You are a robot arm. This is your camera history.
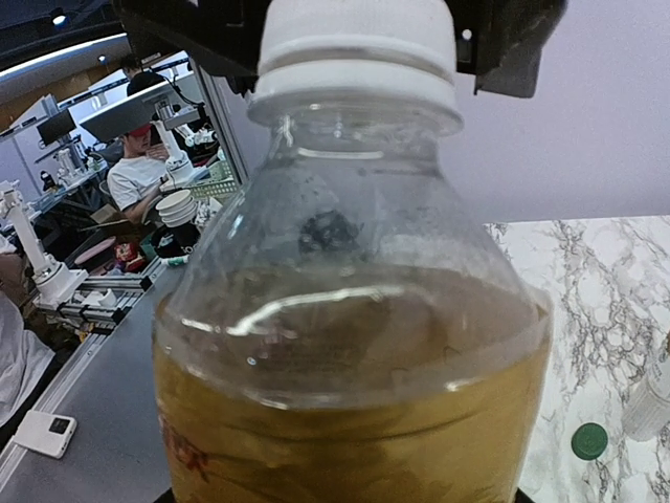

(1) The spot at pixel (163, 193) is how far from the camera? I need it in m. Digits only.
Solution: 1.318
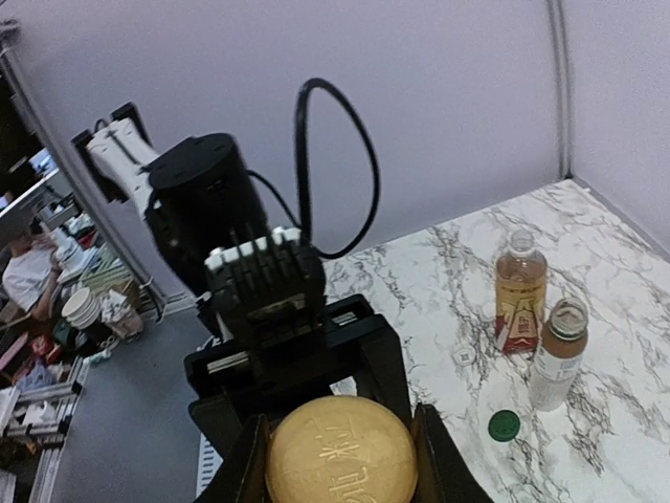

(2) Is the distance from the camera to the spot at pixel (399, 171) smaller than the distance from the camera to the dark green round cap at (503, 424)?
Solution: No.
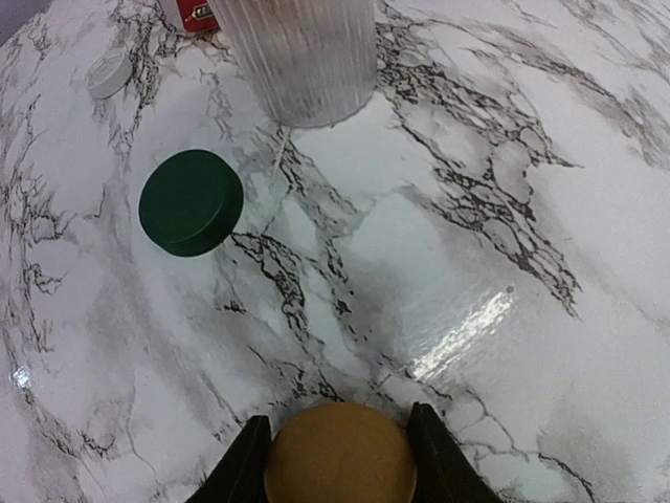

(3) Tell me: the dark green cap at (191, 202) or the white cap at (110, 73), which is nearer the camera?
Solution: dark green cap
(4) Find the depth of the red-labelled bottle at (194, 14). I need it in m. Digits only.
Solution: 0.154
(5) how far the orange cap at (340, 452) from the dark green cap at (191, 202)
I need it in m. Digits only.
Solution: 0.094
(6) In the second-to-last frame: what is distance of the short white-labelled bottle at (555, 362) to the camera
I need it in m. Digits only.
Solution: 0.298
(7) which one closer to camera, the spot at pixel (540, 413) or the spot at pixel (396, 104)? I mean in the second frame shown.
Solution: spot at pixel (540, 413)
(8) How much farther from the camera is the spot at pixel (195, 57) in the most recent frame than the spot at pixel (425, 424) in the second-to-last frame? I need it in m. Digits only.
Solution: 0.085
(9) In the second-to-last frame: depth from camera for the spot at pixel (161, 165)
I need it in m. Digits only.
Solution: 0.200
